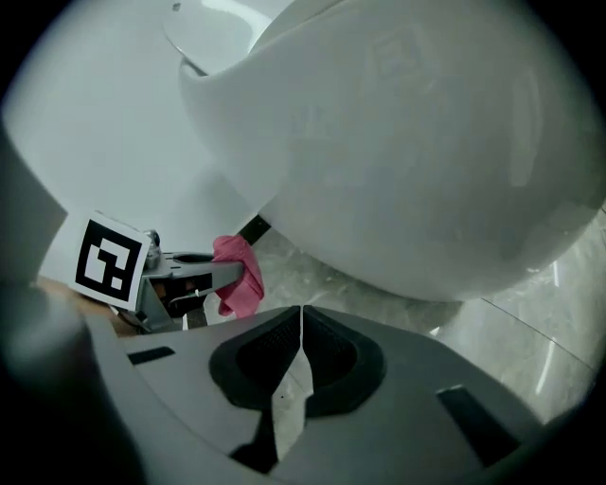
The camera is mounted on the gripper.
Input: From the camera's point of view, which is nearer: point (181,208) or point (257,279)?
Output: point (257,279)
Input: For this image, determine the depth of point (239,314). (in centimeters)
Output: 18.9
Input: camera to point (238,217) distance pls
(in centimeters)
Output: 54.4
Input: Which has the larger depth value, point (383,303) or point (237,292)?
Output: point (383,303)
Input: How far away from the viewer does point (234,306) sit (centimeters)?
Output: 18.7
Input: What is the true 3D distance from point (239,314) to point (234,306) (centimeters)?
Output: 1.4
